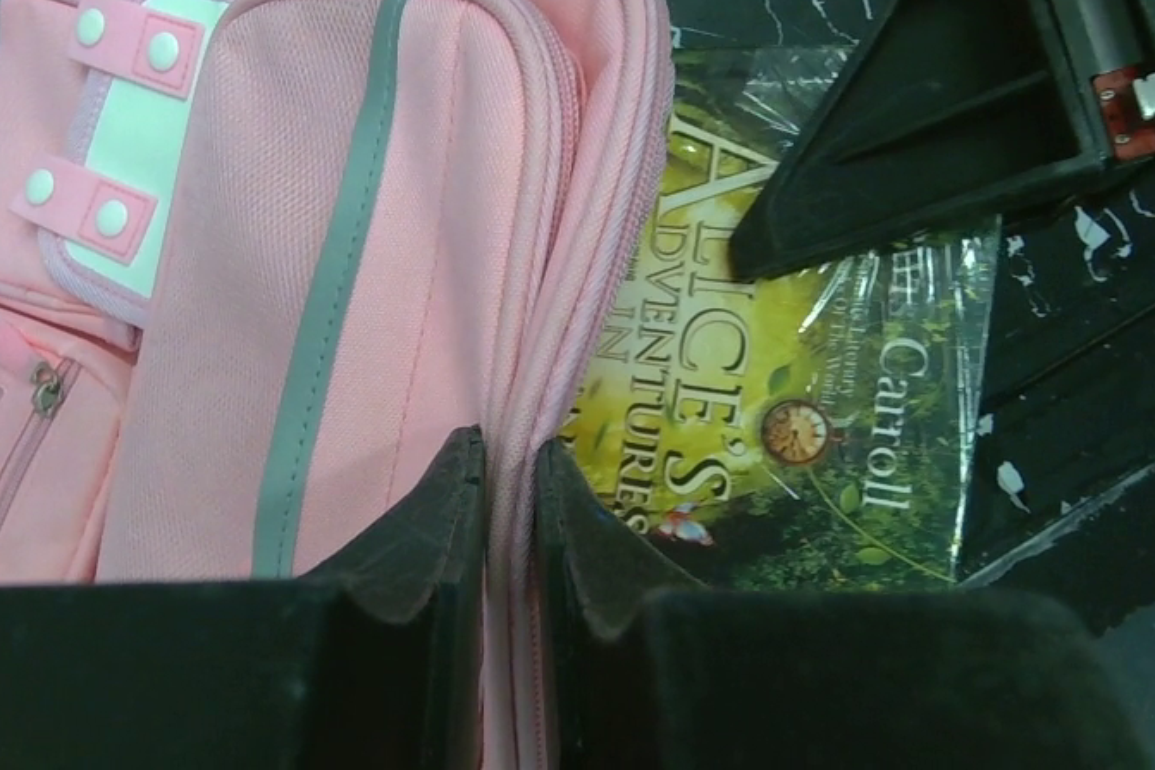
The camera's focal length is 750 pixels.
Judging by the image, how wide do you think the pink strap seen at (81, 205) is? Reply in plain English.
Roughly 24 mm.
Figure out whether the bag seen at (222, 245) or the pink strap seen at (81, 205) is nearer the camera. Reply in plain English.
The bag is nearer.
